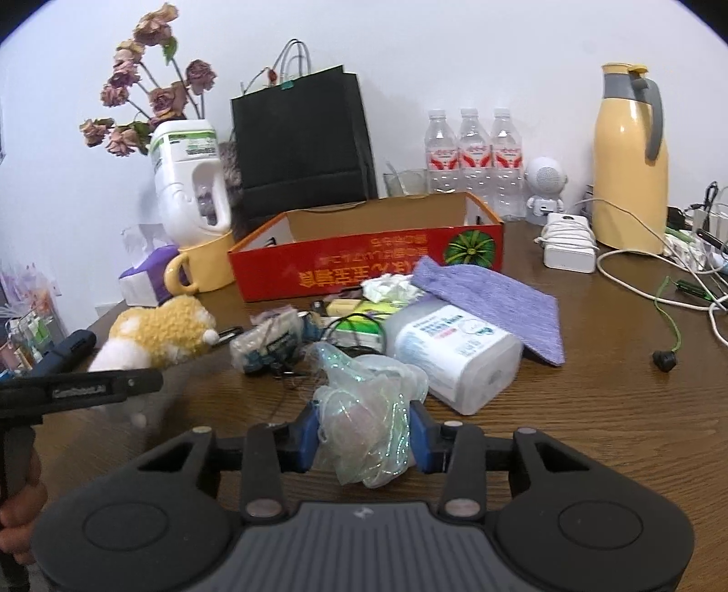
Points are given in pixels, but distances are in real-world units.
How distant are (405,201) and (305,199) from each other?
0.190 metres

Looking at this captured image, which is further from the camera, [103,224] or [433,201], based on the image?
[103,224]

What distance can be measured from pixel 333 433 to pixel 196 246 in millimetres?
436

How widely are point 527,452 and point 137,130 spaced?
2.630 ft

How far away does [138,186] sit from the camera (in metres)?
0.776

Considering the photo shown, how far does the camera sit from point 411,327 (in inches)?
8.93

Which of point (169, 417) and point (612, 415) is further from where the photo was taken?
point (169, 417)

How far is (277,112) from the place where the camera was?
52.3cm

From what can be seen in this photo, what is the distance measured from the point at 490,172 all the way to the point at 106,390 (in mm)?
642

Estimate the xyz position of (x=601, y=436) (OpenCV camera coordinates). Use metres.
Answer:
(0.151, 0.070, 0.170)

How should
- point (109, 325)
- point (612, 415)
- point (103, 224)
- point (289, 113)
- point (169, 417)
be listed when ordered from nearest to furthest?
point (612, 415) < point (169, 417) < point (109, 325) < point (289, 113) < point (103, 224)

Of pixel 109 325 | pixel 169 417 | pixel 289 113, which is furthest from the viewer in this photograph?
pixel 289 113

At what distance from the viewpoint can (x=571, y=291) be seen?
0.329 meters

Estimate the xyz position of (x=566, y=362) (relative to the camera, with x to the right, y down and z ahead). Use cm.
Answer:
(16.2, 2.8, 23.7)

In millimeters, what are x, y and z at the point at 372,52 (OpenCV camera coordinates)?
(15, -541, 504)

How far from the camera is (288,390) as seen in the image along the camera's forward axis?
262mm

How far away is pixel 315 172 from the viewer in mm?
566

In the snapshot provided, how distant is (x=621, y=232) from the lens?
0.397 meters

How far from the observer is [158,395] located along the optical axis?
27.7 cm

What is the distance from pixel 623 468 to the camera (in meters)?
0.145

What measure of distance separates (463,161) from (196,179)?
462 millimetres

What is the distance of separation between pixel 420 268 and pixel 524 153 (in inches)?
19.59

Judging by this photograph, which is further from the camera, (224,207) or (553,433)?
(224,207)
